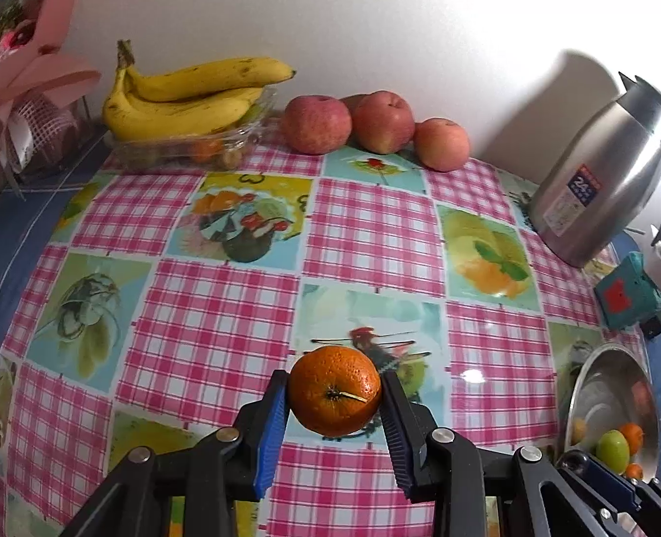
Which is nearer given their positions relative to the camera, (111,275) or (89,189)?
(111,275)

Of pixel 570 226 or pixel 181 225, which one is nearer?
pixel 181 225

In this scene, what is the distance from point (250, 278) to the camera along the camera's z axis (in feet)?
0.74

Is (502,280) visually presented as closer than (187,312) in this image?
No

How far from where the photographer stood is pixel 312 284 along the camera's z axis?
230 mm

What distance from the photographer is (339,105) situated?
297mm

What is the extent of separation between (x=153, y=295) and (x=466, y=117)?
417 mm

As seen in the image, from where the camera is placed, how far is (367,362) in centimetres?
10.7

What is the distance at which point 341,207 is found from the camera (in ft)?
0.91

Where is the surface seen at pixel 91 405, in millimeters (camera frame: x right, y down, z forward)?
(-176, 94, 150)

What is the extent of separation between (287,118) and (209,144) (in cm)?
8.7

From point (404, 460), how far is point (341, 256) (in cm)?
19.3

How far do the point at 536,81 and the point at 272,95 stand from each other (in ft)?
1.12

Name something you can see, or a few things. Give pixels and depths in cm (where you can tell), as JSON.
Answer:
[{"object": "bowl", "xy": [592, 385]}, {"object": "orange tangerine", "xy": [334, 390], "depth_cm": 9.6}]

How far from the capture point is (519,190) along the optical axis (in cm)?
36.7

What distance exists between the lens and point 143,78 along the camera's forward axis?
0.23 meters

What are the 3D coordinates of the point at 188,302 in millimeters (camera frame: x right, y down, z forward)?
(-108, 24, 208)

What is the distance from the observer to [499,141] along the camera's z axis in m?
0.36
